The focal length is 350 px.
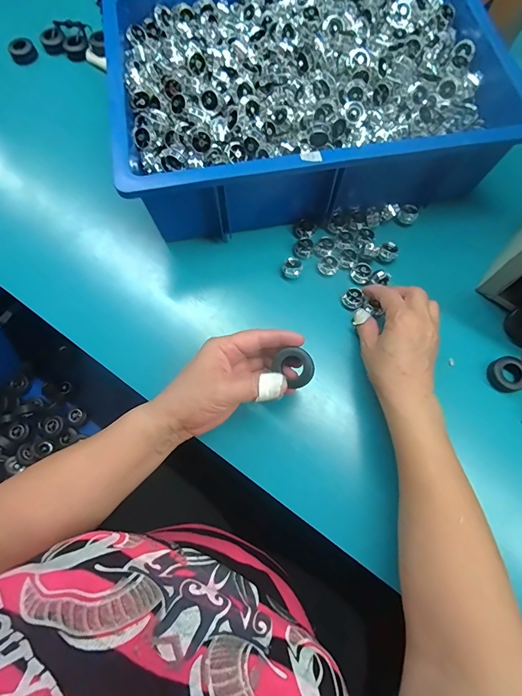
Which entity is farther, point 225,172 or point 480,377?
point 480,377

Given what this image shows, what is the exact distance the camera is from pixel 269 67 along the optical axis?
415 mm

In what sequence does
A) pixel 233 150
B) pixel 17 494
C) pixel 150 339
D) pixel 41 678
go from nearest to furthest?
1. pixel 41 678
2. pixel 17 494
3. pixel 233 150
4. pixel 150 339

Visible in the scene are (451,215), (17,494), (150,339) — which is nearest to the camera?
(17,494)

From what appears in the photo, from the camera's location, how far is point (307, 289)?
1.429ft

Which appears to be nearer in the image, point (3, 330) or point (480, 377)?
point (480, 377)

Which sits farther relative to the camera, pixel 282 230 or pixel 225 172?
pixel 282 230

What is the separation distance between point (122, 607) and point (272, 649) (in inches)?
4.07

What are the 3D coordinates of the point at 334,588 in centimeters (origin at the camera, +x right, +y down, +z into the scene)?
(10.2, 33.4, 49.0)

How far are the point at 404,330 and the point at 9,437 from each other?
25.62 inches

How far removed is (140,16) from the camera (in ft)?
1.503

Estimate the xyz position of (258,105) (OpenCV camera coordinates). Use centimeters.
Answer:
(-0.3, -26.0, 37.7)

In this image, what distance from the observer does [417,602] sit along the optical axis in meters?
0.265

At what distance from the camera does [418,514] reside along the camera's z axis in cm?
28.6

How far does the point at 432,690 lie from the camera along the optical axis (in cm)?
22.4

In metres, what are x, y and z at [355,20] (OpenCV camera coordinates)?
(0.118, -0.406, 0.437)

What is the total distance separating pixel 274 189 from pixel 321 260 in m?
0.104

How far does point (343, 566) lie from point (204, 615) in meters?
0.317

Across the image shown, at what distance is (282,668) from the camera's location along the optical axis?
0.222m

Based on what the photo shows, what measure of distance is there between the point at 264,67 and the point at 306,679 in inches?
22.53

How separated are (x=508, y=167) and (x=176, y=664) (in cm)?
65.5

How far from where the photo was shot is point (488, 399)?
394 millimetres

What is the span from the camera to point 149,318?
421mm
